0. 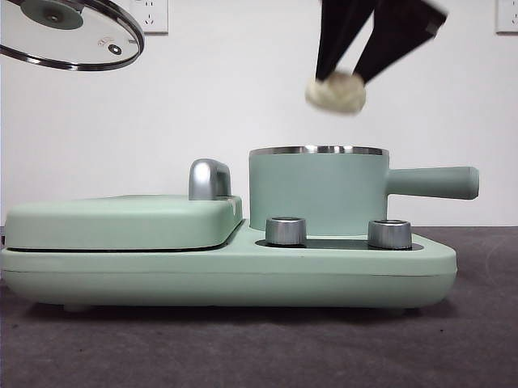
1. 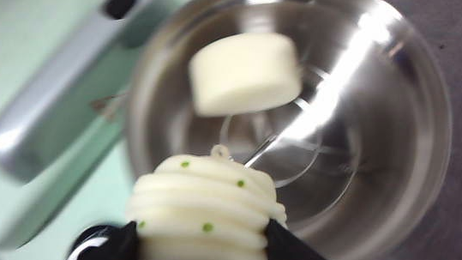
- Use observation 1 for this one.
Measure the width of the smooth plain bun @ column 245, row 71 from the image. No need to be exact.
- approx. 4 cm
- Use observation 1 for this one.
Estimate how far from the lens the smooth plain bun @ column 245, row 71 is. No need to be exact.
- approx. 21 cm
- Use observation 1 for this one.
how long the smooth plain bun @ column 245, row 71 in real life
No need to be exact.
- approx. 6 cm
